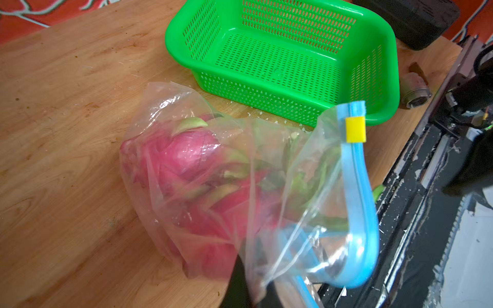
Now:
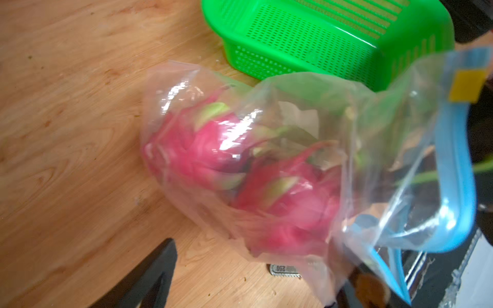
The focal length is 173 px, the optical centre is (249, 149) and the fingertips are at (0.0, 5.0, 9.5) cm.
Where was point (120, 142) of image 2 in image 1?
[96, 167]
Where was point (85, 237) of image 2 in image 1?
[58, 264]
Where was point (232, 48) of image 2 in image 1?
[198, 74]
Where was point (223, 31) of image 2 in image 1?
[187, 62]
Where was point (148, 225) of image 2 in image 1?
[121, 246]
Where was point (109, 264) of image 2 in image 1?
[80, 289]
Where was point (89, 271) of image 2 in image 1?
[60, 299]
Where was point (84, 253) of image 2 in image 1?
[55, 280]
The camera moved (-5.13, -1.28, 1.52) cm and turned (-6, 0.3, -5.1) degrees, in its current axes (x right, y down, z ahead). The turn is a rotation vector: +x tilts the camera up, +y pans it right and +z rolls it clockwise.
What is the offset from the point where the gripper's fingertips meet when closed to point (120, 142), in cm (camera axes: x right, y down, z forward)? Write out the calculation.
In image 1: (96, 167)
Lens distortion: small
With the camera's turn undone = (96, 167) rotated by (6, -0.3, 5.1) degrees = (94, 135)
Shift in x = 94 − 120 = -26 px
Pixels from centre = 94 − 249 = -155 px
Depth = (focal length × move right − pixels from centre × move ahead) / shift = (173 × (-5.13) − (-155) × 1.52) / (-26) = (-887.49 − (-235.6)) / (-26) = -651.89 / (-26) = 25.1 cm
Right of the camera ≈ -18.9 cm
Down from the camera ≈ -0.9 cm
From the fingertips = (right, down, depth) − fingertips = (-18.9, -0.9, 25.1) − (0.0, 5.0, 9.5) = (-18.9, -5.9, 15.6) cm
Is that point where the fingertips would close? no
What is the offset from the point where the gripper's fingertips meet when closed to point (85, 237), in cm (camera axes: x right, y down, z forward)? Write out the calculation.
In image 1: (58, 264)
Lens distortion: small
With the camera's turn undone = (58, 264) rotated by (6, -0.3, 5.1) degrees = (58, 224)
Shift in x = 58 − 85 = -27 px
Pixels from centre = 58 − 249 = -191 px
Depth = (focal length × move right − pixels from centre × move ahead) / shift = (173 × (-5.13) − (-191) × 1.52) / (-27) = (-887.49 − (-290.32)) / (-27) = -597.17 / (-27) = 22.1 cm
Right of the camera ≈ -21.0 cm
Down from the camera ≈ 10.6 cm
From the fingertips = (right, down, depth) − fingertips = (-21.0, 10.6, 22.1) − (0.0, 5.0, 9.5) = (-21.0, 5.6, 12.6) cm
Is that point where the fingertips would close? no
